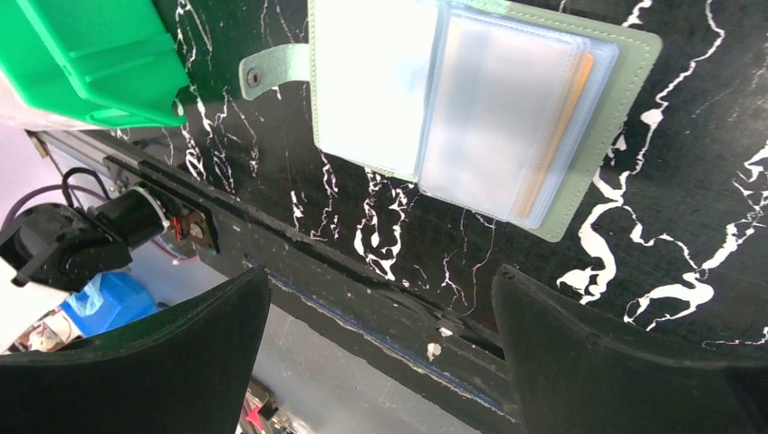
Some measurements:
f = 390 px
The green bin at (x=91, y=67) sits 23.3 centimeters from the gripper's fingertips.
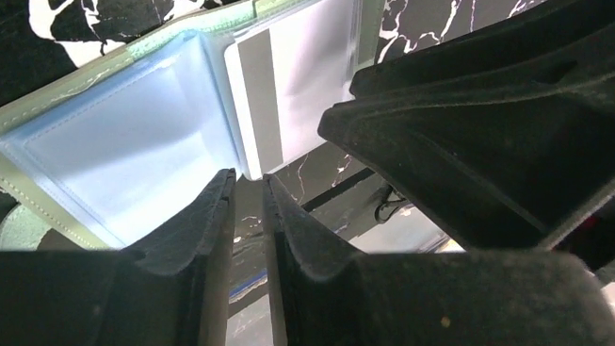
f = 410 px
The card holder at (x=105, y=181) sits 5.4 centimeters from the gripper's fingertips.
